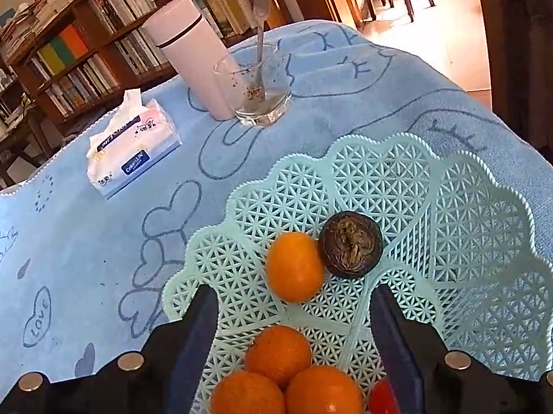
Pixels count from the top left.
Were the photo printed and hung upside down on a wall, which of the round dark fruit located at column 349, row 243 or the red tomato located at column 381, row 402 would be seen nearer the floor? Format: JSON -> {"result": "the round dark fruit"}
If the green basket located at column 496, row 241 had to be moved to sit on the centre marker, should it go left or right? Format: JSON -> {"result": "left"}
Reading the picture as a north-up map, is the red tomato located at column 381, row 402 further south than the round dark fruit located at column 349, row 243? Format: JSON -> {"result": "yes"}
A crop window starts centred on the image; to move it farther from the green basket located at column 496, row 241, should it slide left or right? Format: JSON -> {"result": "left"}
